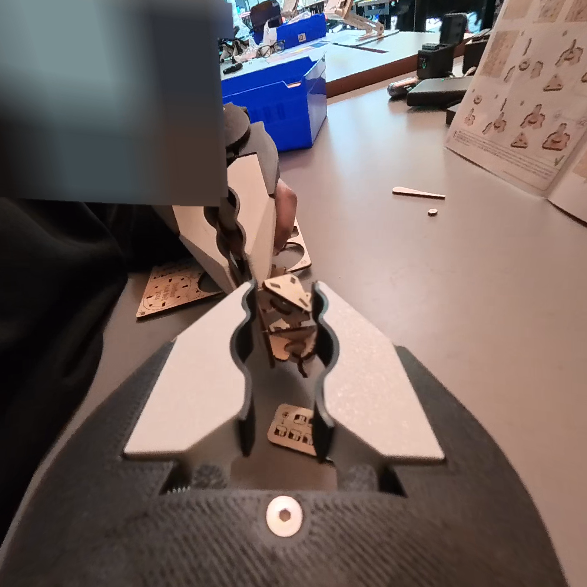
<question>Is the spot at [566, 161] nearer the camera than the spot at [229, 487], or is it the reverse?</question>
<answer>The closer one is the spot at [229, 487].</answer>
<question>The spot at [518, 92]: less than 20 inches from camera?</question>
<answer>yep</answer>
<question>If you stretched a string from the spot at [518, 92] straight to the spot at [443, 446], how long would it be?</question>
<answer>approx 15.4 inches</answer>
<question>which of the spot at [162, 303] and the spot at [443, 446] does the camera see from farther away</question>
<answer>Looks like the spot at [162, 303].</answer>
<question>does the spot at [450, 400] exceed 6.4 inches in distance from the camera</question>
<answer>nope</answer>
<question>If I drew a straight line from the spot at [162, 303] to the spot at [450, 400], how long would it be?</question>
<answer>Approximately 11.1 inches.</answer>
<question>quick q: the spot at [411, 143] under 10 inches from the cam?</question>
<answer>nope</answer>
